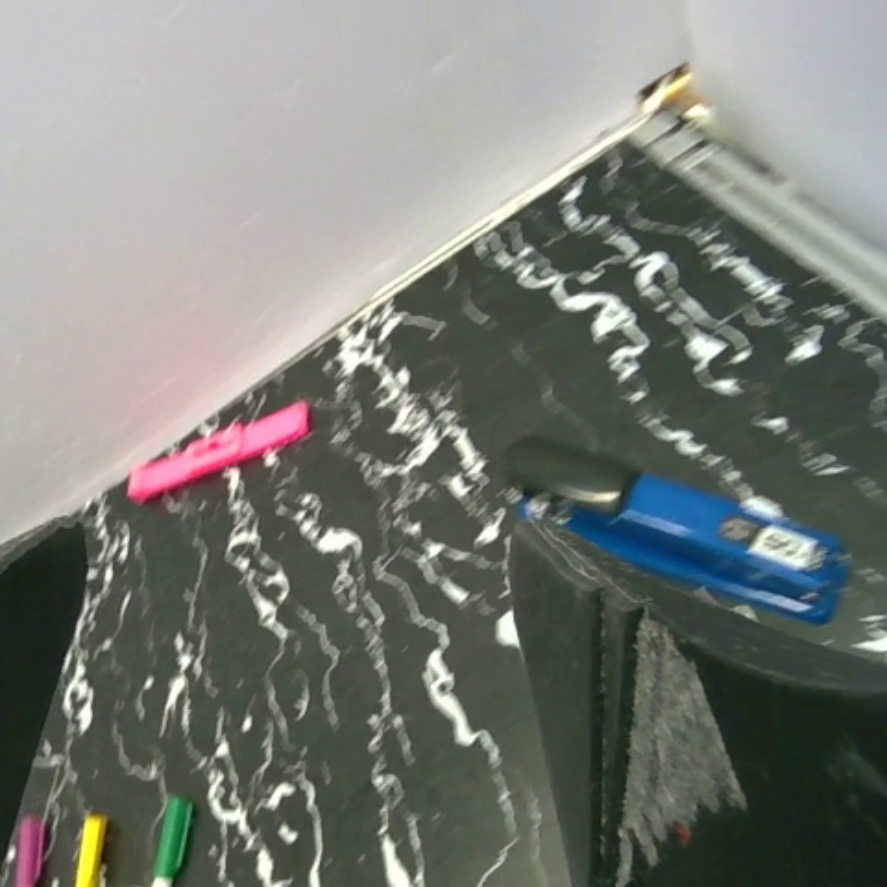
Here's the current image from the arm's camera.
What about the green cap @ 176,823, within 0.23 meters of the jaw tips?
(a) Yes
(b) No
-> (b)
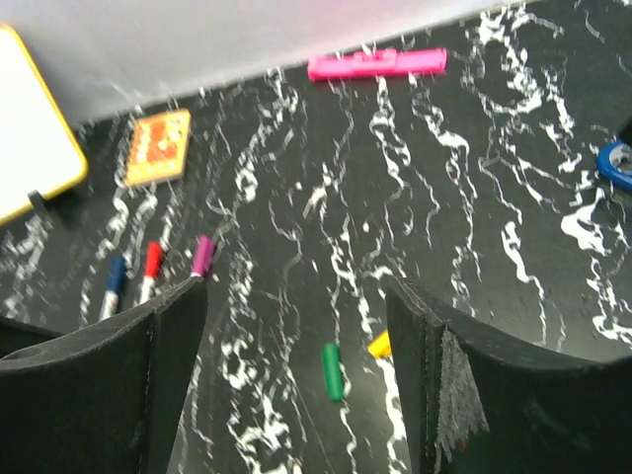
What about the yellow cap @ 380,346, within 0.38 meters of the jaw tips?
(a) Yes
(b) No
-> (a)
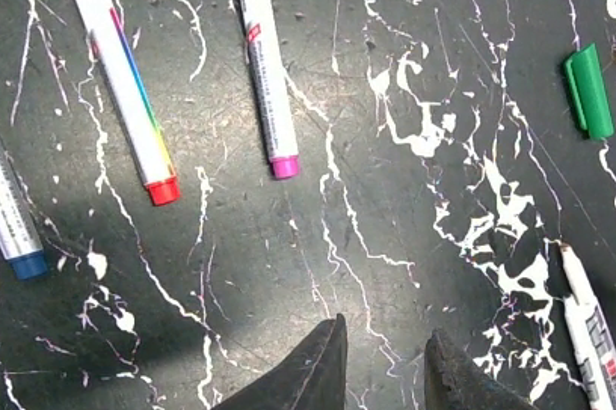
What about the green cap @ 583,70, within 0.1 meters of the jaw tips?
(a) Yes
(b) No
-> (b)
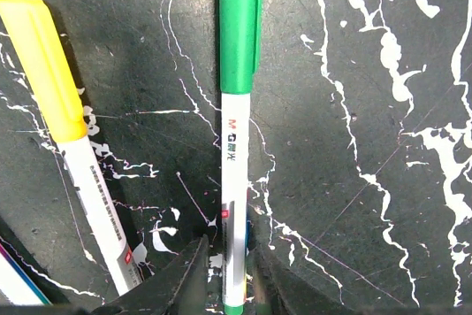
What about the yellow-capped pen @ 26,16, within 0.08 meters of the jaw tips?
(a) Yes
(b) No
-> (b)
